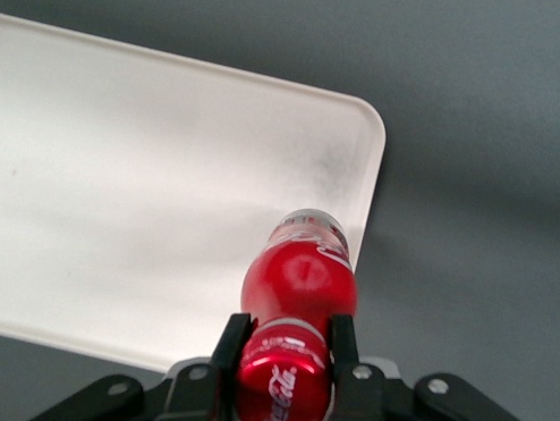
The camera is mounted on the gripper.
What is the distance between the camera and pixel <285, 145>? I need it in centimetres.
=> 37.5 centimetres.
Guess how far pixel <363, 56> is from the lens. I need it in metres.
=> 0.366 metres.
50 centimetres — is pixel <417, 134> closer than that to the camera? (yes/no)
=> Yes.
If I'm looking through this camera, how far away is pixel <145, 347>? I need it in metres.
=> 0.397 metres.
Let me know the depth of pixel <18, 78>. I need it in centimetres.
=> 38.5 centimetres.
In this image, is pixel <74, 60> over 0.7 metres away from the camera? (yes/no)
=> No.
